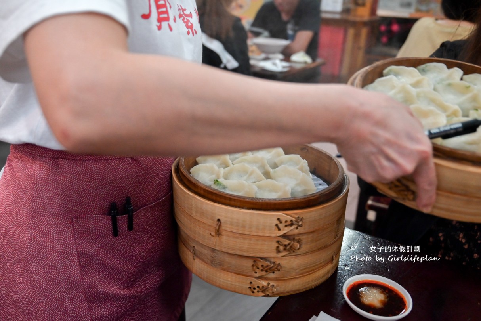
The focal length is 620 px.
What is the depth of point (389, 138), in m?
0.658
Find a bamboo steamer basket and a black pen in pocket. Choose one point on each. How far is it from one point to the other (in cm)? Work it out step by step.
Bamboo steamer basket: pixel (262, 231), depth: about 81.9 cm
Black pen in pocket: pixel (114, 218), depth: about 87.3 cm
Gap in the image plane: about 20.5 cm
Depth gap = 87.3 - 81.9 = 5.4 cm
Distance = sqrt(gap in the image plane^2 + depth gap^2) = sqrt(20.5^2 + 5.4^2) = 21.2 cm
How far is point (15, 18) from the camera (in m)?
0.622
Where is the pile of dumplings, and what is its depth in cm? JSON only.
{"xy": [258, 174], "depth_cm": 93.7}
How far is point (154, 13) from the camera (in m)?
0.793
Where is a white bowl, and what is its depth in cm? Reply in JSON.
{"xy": [270, 44], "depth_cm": 253.6}
